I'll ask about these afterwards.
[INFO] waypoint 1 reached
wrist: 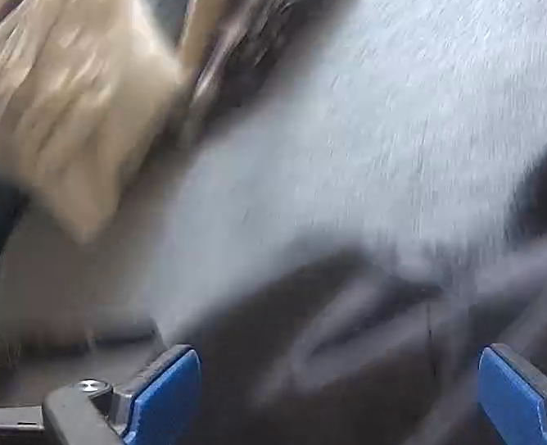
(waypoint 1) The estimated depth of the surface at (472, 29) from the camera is 30.9 cm.
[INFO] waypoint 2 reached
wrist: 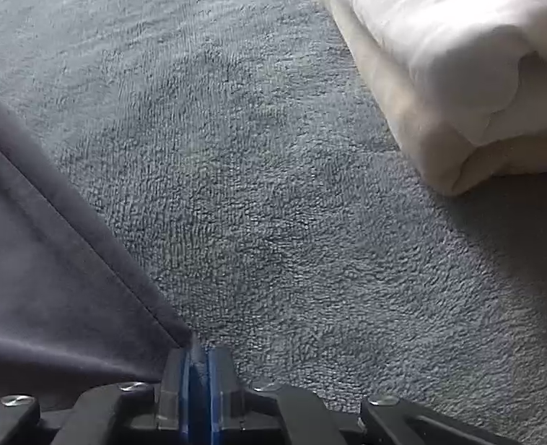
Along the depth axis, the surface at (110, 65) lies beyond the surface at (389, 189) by 6.7 cm.
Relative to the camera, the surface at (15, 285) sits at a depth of 18.0 cm.
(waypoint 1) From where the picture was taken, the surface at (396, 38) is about 35.5 cm away.
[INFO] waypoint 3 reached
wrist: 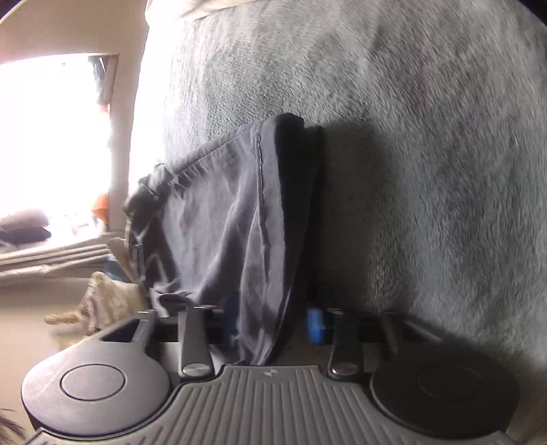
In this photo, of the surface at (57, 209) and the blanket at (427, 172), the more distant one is the surface at (57, 209).
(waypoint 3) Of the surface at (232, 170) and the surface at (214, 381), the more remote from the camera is the surface at (232, 170).
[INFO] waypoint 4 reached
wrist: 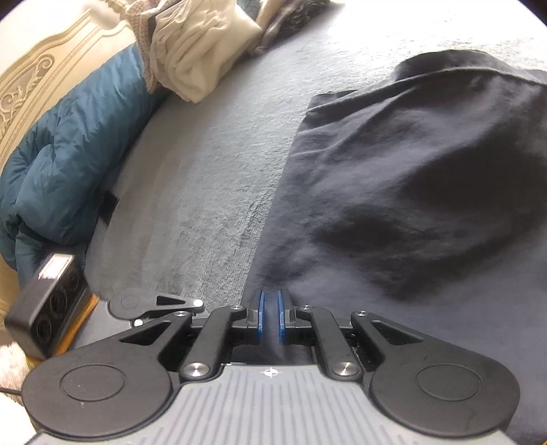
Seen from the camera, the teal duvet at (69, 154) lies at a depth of 54.1 cm.
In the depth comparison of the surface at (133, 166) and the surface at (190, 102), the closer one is the surface at (190, 102).
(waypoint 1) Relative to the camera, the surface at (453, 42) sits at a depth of 31.3 cm.
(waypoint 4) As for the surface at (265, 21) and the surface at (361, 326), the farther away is the surface at (265, 21).
